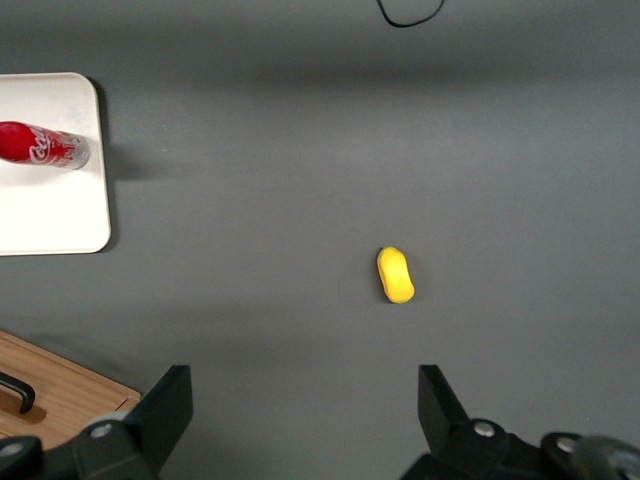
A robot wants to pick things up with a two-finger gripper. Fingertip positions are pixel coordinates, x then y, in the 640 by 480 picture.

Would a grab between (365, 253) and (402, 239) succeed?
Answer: No

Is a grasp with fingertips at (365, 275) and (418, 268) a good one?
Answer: Yes

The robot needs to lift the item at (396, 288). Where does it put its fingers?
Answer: [[373, 279], [411, 268]]

